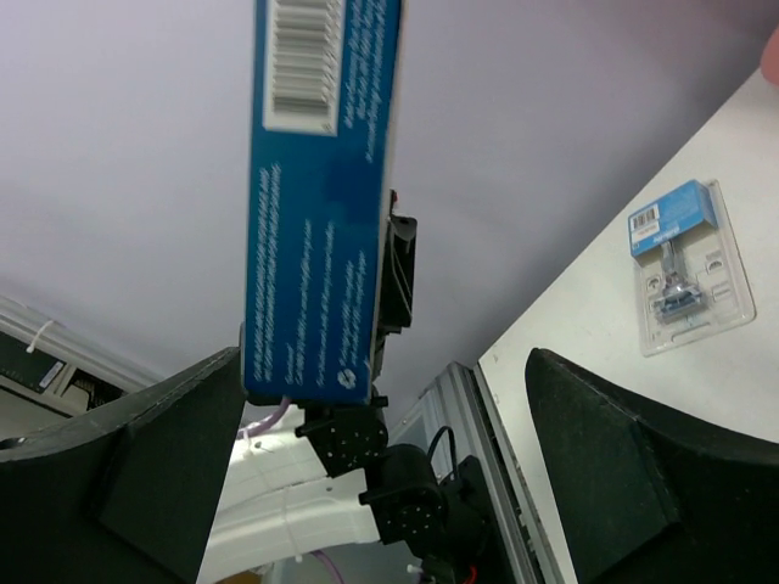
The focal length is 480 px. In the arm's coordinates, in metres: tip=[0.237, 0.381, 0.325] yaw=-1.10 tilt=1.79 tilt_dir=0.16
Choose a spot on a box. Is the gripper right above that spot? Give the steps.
Box: at (325, 54)
Going straight down, the gripper lands: below the picture
Offset right in the picture: about 0.059 m
Offset up in the picture: about -0.007 m, after correcting for the viewing angle (in raw pixels, the point is above the landing spot)
Picture right, in the arm's axes = (cos(yaw), sin(yaw)) = (cos(-1.10), sin(-1.10)) = (0.454, -0.891)
Picture up, in the arm's axes = (-sin(yaw), cos(yaw)) = (0.891, 0.454)
Move = offset right * picture right + offset up * picture up = 0.059 * (0.454, -0.891) + (-0.007) * (0.891, 0.454) = (0.021, -0.056) m
Target = tip + move = (0.237, 0.381) + (0.021, -0.056) = (0.258, 0.325) m
Length of the move = sqrt(0.021^2 + (-0.056)^2) = 0.060 m
Lined up (within 0.02 m)? 0.060 >= 0.02, so no
